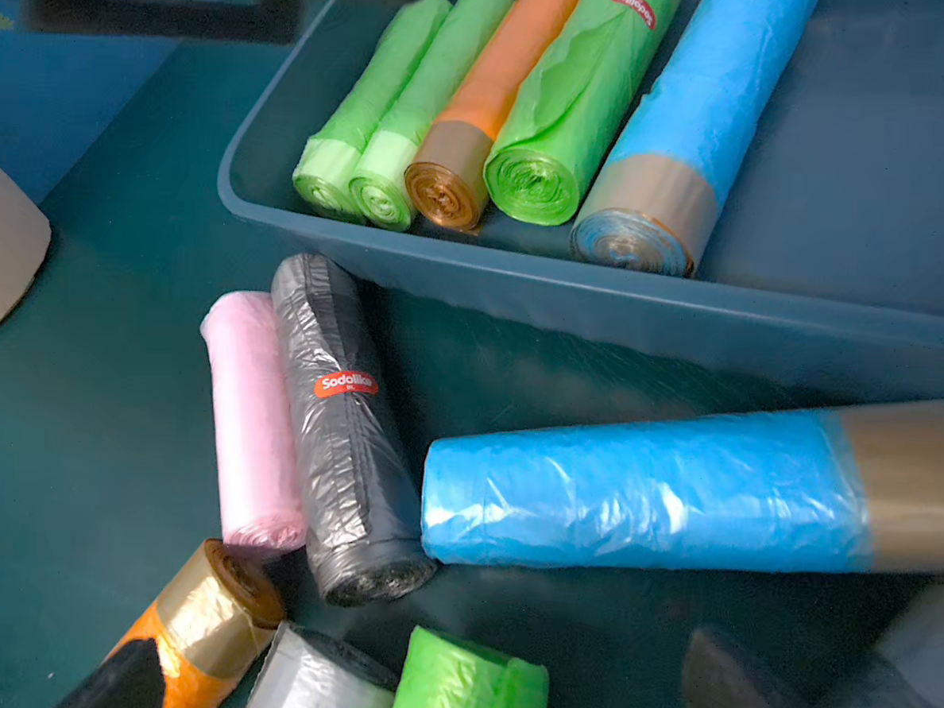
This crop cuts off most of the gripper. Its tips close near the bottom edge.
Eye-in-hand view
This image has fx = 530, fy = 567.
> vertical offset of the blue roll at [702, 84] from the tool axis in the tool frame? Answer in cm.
9.0 centimeters up
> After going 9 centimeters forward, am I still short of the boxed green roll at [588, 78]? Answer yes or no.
yes
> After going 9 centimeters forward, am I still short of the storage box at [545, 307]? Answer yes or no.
yes
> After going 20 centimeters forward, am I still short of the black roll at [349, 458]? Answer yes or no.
no
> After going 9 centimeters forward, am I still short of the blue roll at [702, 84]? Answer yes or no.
yes
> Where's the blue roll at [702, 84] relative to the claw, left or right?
right
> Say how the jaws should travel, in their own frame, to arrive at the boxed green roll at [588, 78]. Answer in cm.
7.6 centimeters right; 9.2 centimeters up; 20.1 centimeters forward
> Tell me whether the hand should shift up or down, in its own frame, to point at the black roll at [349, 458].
down
